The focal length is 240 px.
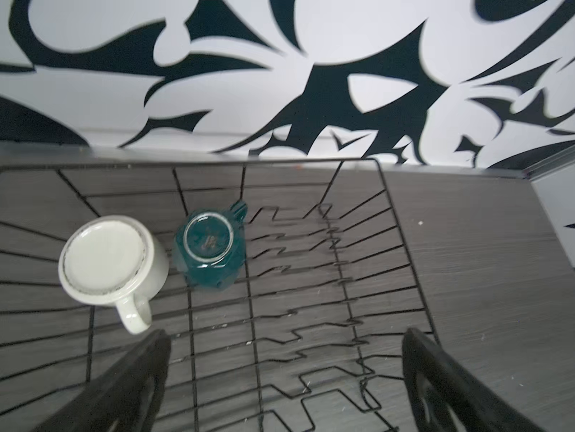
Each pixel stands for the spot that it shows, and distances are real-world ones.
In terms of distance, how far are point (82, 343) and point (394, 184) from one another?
0.568 m

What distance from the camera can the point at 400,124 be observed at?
1.487ft

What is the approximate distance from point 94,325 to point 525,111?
785 millimetres

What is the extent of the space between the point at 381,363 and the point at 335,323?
0.091m

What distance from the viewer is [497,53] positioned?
0.343m

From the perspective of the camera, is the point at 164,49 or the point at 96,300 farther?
the point at 164,49

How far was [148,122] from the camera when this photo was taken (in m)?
0.361

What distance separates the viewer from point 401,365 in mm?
390

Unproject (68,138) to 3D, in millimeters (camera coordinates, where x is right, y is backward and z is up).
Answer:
(-346, -364, 115)

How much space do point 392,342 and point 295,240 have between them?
217mm

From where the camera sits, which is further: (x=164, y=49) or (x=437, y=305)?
(x=437, y=305)

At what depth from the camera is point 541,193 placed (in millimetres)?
690

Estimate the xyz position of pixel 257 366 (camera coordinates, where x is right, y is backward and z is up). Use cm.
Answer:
(-4.1, -32.4, -18.6)

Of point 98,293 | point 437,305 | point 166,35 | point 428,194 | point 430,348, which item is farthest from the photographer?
point 428,194

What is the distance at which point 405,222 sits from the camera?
49.2 centimetres

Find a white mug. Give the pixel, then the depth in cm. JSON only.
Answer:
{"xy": [108, 258], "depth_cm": 22.9}

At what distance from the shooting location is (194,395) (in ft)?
0.961

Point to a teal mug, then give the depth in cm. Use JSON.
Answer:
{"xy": [210, 250], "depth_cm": 22.7}

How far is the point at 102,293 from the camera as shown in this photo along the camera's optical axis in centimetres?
21.9
